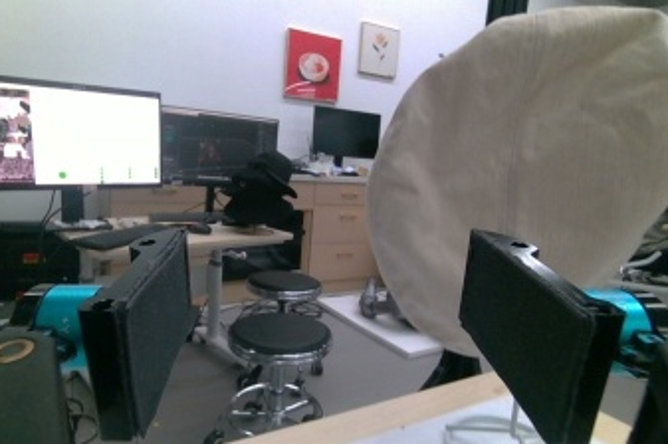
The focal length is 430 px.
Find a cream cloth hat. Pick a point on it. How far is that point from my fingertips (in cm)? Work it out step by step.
Where the fingertips would meet: pixel (322, 266), depth ≈ 11.4 cm
Cream cloth hat: pixel (550, 157), depth ≈ 28.7 cm
Forward = object depth − fingertip depth = 28.7 − 11.4 = 17.3 cm
Right of the fingertips ≈ 16.8 cm
Down from the fingertips ≈ -6.1 cm
Total distance = √(forward² + right² + down²) = √(17.3² + 16.8² + (-6.1)²) = 24.9 cm
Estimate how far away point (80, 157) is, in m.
1.502
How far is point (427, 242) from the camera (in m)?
0.319
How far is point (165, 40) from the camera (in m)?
2.820
